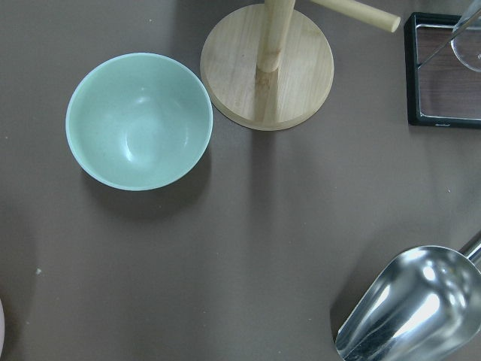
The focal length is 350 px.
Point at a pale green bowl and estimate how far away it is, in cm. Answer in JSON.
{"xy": [139, 121], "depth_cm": 36.7}
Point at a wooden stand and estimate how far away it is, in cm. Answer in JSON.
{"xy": [267, 71], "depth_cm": 38.1}
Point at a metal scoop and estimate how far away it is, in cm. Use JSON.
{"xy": [409, 308], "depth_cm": 32.8}
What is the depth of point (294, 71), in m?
0.384
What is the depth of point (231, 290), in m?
0.349
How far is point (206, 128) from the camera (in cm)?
32.6
